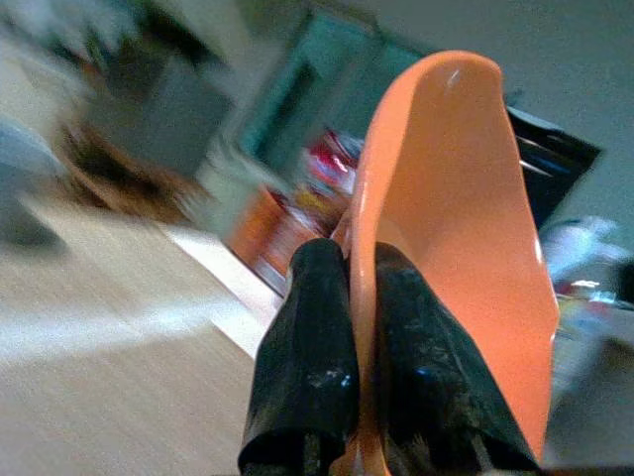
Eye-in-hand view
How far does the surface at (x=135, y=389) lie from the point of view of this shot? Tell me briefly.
About 24.6cm.

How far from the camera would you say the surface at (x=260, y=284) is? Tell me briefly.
Roughly 59.0cm from the viewpoint.

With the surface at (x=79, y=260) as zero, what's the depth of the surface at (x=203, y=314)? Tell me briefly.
The gap is 5.4cm.

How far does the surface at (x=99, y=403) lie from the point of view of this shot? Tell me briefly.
Somewhere near 22.0cm.

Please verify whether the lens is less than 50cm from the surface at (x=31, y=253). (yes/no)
Yes.

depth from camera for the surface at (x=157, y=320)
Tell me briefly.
It's 32.8cm away.

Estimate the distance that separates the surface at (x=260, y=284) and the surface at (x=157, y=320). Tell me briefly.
They're about 26.6cm apart.

